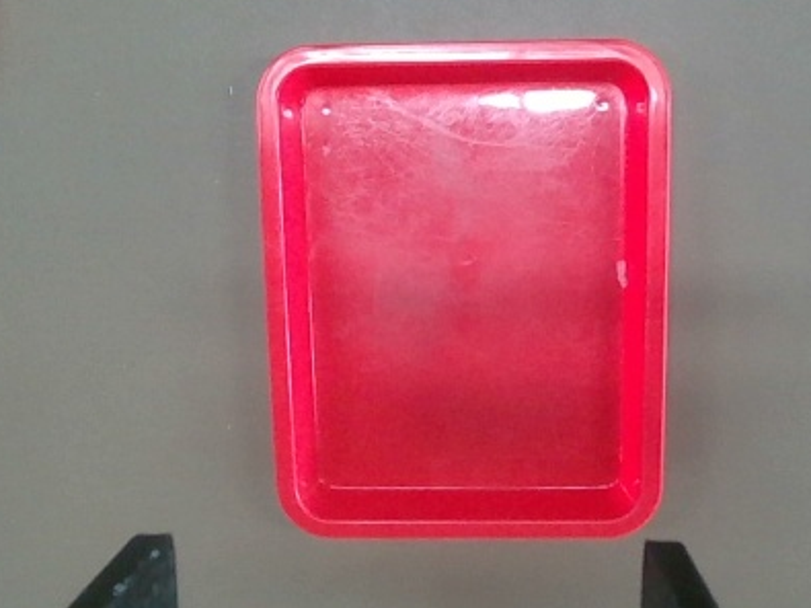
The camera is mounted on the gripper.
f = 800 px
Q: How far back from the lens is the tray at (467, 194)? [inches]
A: I'd estimate 21.3 inches.
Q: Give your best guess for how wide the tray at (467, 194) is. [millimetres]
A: I'd say 262 millimetres.
